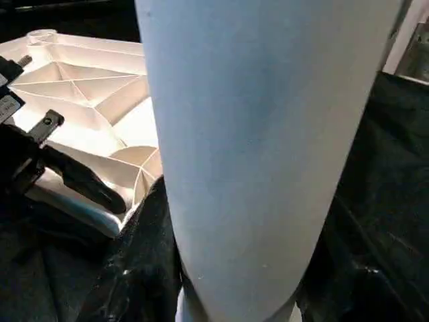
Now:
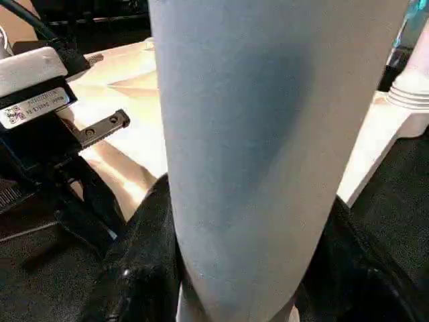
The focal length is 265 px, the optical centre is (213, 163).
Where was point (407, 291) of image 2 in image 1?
on the gripper
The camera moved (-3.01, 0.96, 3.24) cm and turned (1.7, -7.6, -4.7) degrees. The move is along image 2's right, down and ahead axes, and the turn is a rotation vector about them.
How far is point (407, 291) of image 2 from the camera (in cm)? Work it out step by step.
In image 1: it moves with the camera, so can't triangulate
Depth by eye ~ 5.5 cm
